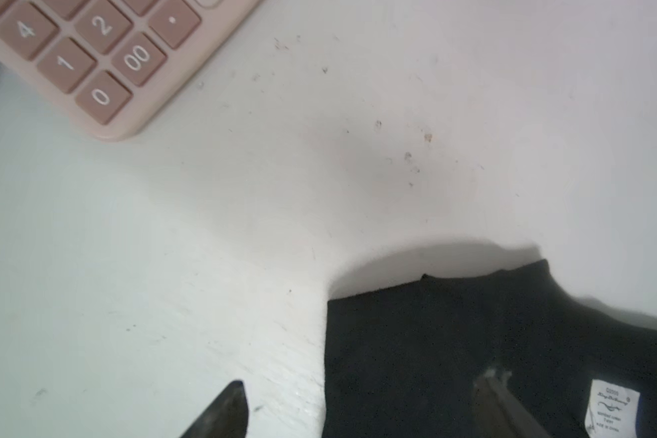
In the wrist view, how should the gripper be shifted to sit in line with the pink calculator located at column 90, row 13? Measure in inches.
4.5 inches to the left; 3.6 inches up.
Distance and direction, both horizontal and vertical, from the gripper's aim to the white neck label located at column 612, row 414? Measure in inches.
5.7 inches to the right; 4.0 inches down.
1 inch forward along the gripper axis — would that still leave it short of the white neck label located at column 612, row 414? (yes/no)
Yes.
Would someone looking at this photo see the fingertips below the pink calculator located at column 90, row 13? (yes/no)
Yes.
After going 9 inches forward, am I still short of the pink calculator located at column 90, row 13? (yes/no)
No.
